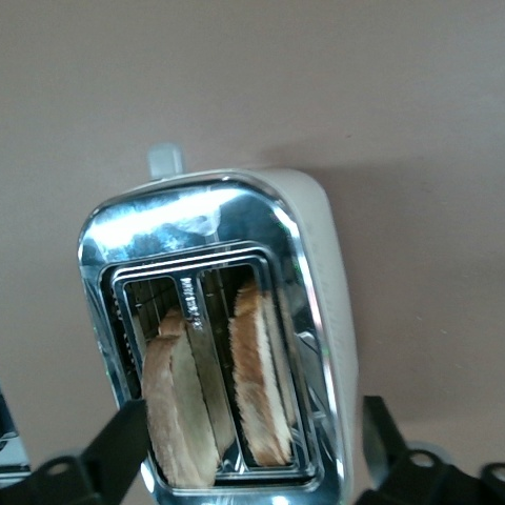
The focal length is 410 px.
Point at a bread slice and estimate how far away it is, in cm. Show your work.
Position in the image: (254, 331)
Edges: (245, 283), (274, 465)
Apparent size = sqrt((274 - 245)^2 + (465 - 283)^2) = 184 px
True size ≈ 11.0 cm
Distance = focal length * true size / apparent size = 410 * 11.0 / 184 = 24.5 cm
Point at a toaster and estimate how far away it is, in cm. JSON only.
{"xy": [177, 244], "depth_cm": 23.9}
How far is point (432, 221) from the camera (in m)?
0.388
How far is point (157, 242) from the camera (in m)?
0.242
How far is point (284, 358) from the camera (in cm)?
24.8
